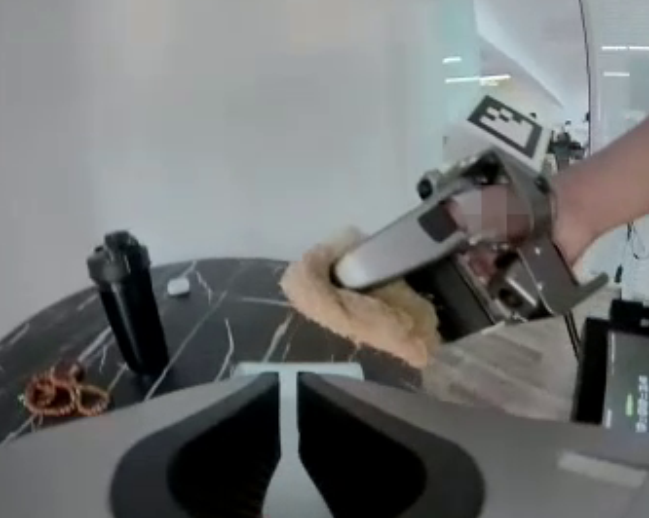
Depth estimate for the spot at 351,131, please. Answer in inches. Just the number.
54.7
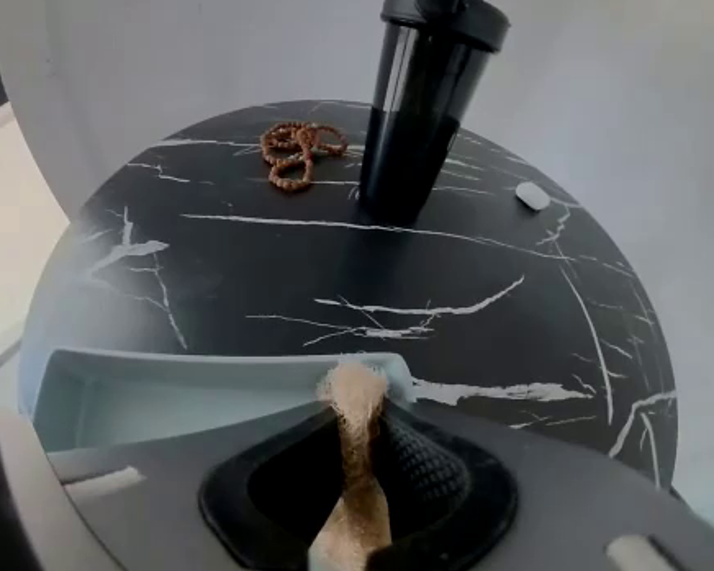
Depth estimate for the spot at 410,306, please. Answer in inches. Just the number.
7.3
